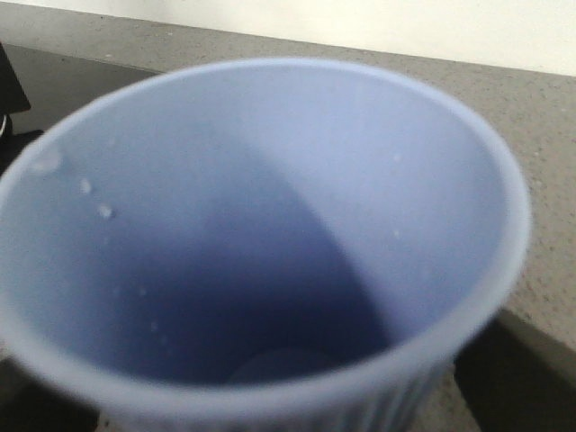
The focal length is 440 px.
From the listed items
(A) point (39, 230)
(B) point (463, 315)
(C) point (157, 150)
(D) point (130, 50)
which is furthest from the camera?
(D) point (130, 50)

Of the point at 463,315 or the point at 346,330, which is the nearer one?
the point at 463,315

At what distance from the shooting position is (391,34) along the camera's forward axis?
35.1 centimetres

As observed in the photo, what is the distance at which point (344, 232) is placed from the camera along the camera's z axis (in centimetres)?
12.2

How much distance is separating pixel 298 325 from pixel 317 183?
0.06m

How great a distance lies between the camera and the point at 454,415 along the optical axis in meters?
0.14

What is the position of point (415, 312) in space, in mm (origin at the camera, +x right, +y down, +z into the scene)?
(30, 26, 107)

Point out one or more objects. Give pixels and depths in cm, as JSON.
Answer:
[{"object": "light blue ribbed cup", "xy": [261, 244], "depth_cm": 12.8}]

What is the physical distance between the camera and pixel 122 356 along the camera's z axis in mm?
95

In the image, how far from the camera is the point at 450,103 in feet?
0.28

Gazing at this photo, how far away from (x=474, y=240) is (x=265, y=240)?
6.5 cm

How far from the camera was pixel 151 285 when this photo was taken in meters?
0.11

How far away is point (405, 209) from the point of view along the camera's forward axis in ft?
0.33

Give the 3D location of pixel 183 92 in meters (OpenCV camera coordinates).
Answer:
(-0.025, -0.026, 0.101)

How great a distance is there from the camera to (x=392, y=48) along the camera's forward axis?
357mm

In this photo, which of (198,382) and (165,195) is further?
(198,382)

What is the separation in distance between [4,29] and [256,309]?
0.49 meters

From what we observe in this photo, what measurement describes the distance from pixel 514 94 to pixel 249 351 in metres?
0.25
